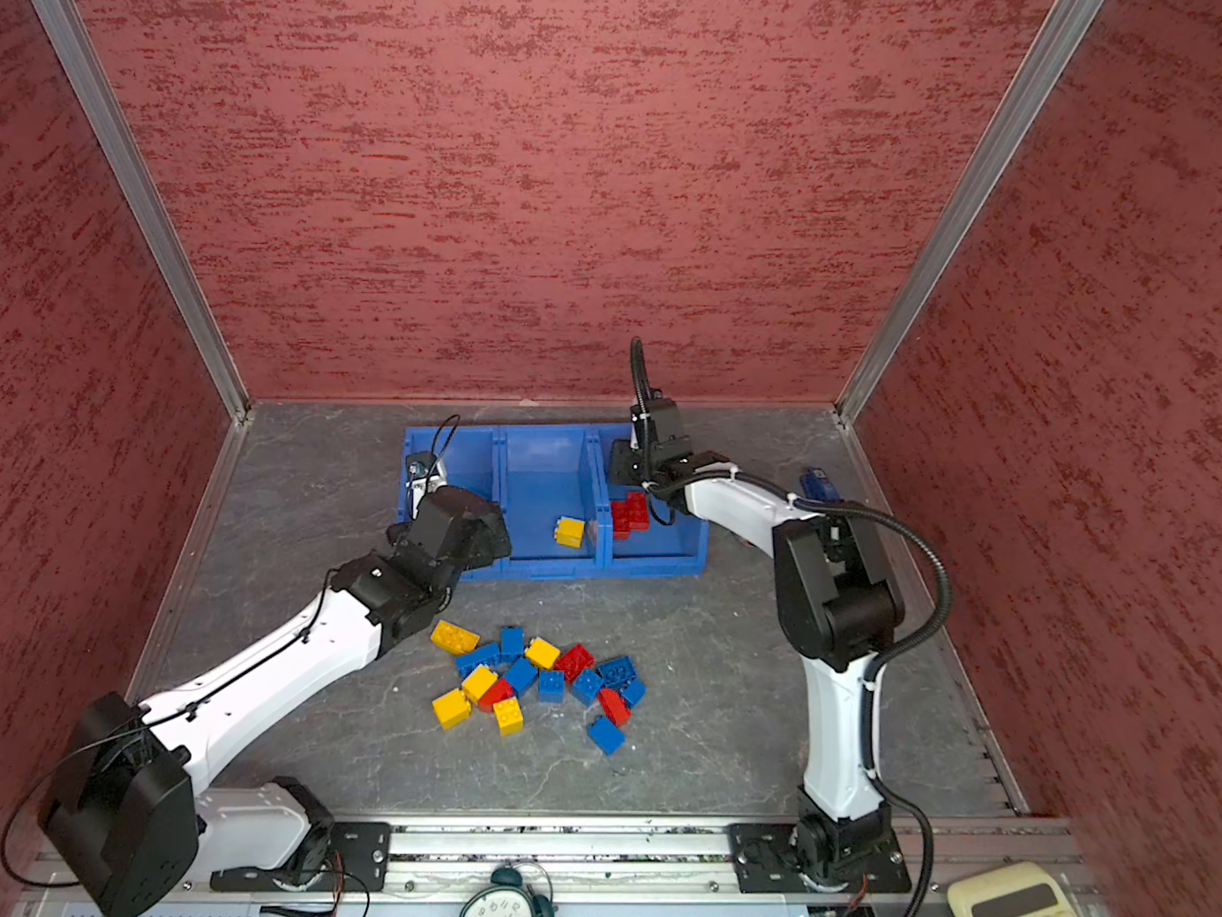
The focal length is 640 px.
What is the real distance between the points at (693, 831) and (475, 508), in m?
0.510
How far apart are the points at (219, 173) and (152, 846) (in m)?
0.862
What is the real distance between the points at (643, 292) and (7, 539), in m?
0.937
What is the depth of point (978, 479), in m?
0.931
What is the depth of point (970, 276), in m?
0.948
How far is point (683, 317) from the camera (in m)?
1.105
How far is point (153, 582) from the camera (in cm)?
100.0
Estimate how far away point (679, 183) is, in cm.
92.0
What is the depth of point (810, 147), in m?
0.885
